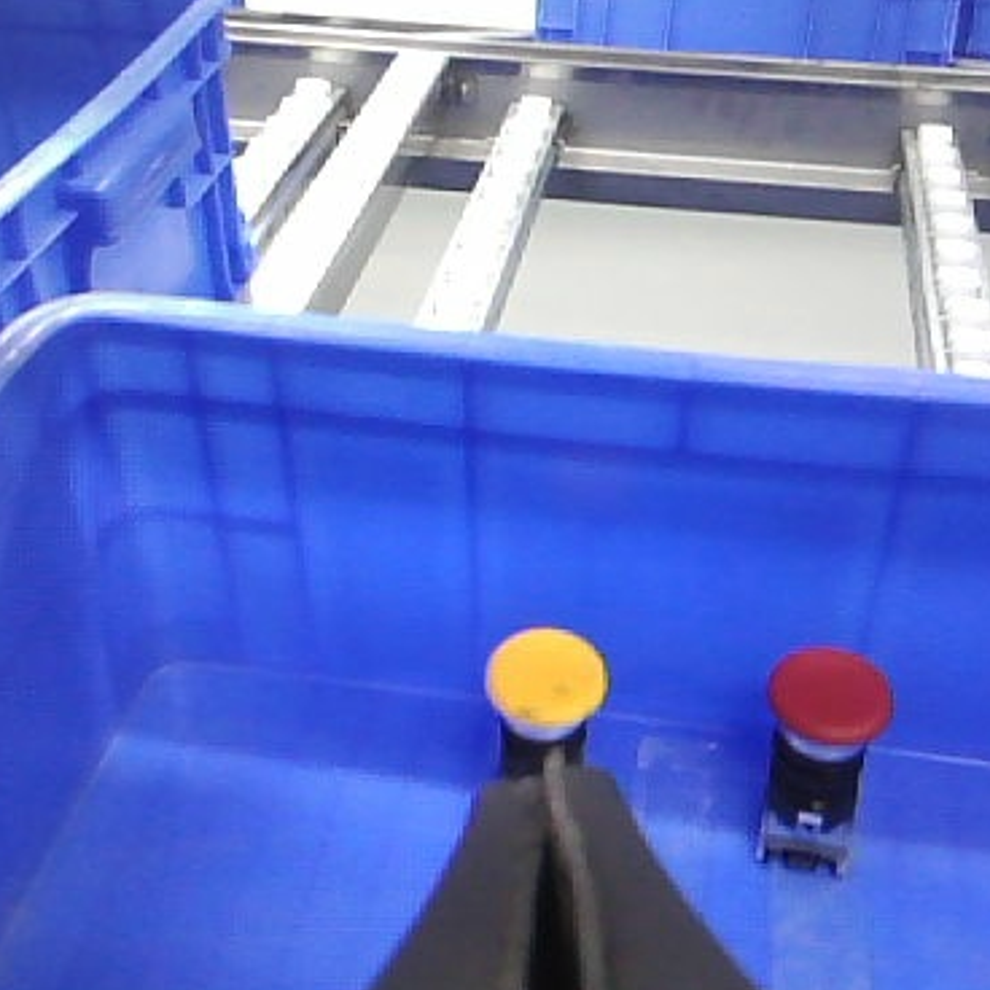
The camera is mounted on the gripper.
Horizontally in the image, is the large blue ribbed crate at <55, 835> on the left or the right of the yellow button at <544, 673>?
left

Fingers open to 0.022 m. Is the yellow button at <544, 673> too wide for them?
yep

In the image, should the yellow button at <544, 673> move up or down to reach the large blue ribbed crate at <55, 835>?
down

